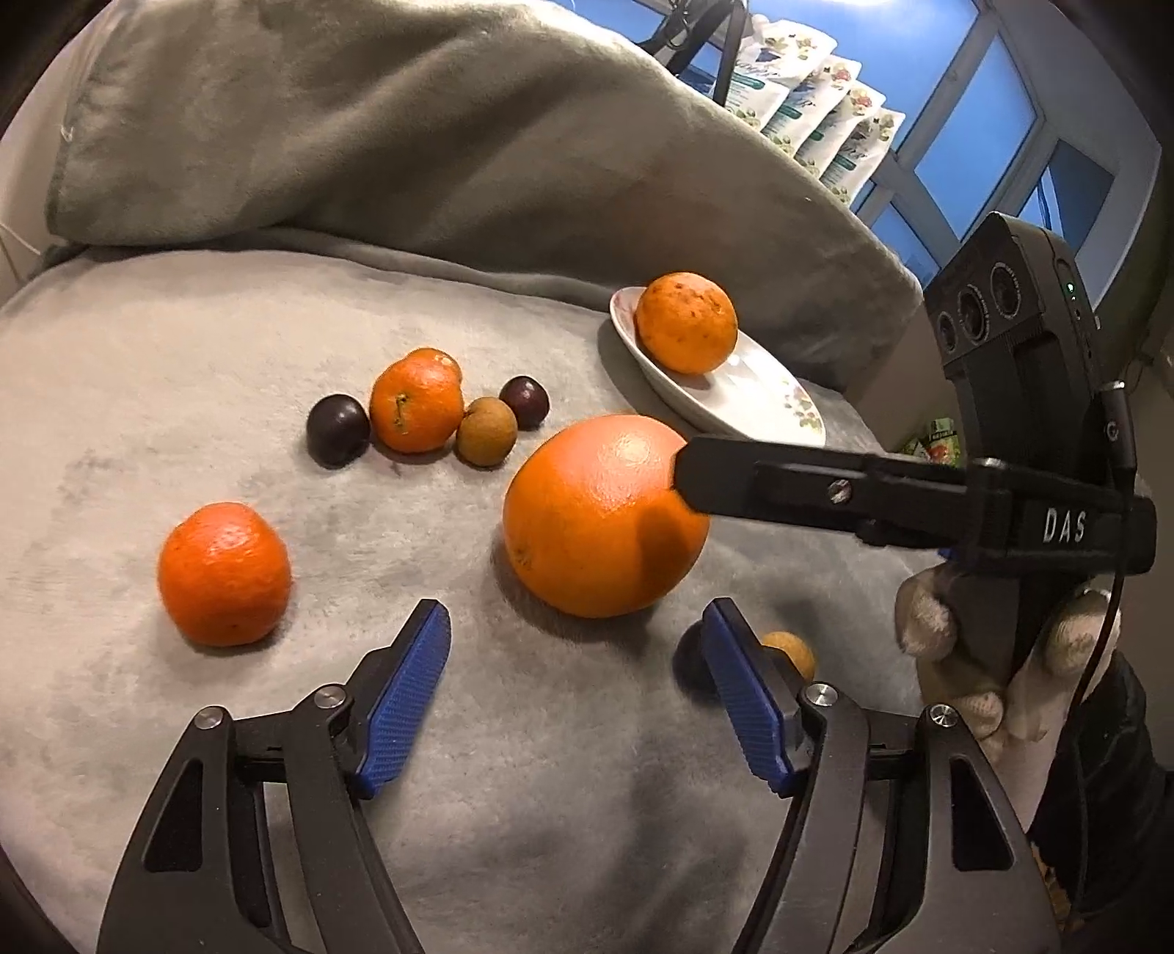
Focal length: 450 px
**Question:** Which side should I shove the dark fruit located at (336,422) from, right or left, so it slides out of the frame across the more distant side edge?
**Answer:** left

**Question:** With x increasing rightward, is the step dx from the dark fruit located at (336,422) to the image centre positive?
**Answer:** yes

